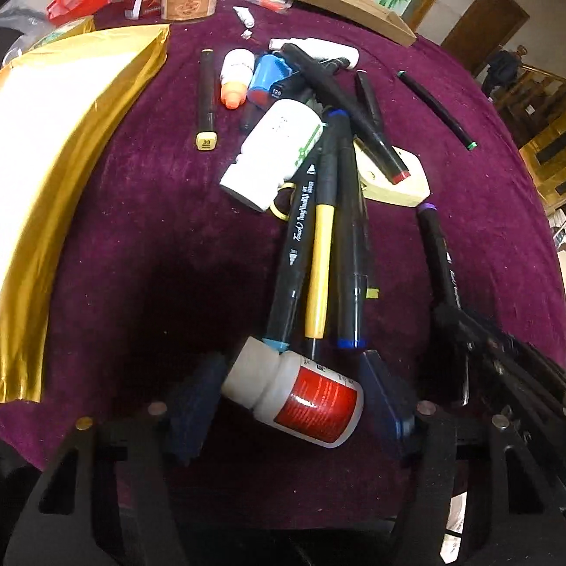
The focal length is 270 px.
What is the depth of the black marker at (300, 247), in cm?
13.0
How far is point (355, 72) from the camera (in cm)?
24.0
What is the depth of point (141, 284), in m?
0.122
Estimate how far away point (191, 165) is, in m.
0.148
